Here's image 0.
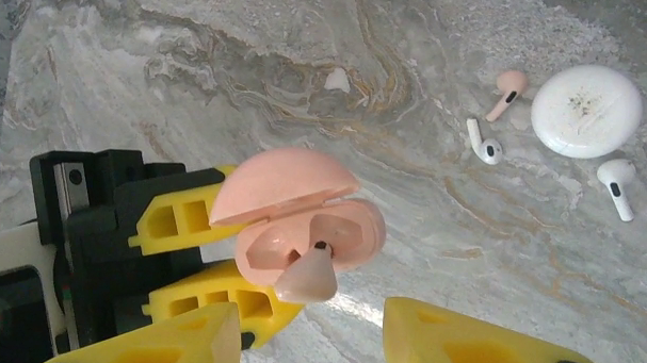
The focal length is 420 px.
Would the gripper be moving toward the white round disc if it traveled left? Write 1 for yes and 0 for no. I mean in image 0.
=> 0
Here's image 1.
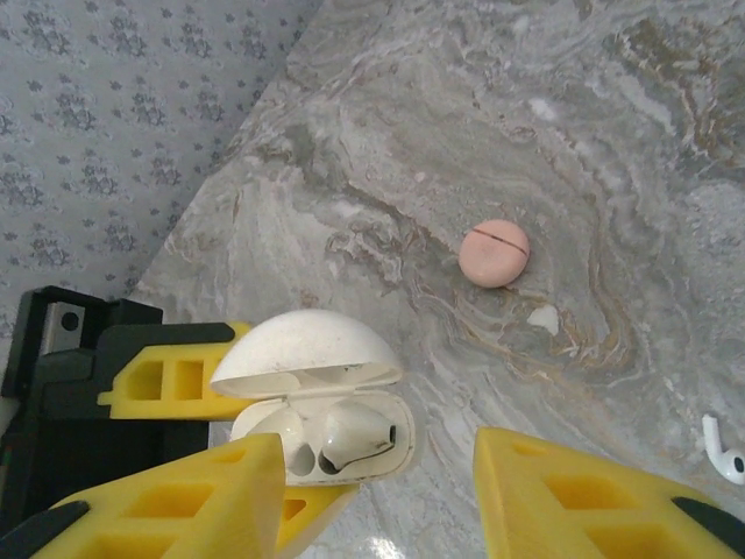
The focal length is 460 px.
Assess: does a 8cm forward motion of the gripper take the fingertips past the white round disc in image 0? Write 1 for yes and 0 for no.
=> 0
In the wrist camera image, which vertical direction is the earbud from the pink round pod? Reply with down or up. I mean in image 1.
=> Down.
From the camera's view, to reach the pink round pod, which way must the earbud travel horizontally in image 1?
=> Right.
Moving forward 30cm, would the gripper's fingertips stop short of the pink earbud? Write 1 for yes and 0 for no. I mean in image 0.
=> 0
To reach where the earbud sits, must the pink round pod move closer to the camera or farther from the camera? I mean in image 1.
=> Closer.
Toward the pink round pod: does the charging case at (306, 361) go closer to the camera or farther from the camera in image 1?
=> Farther.
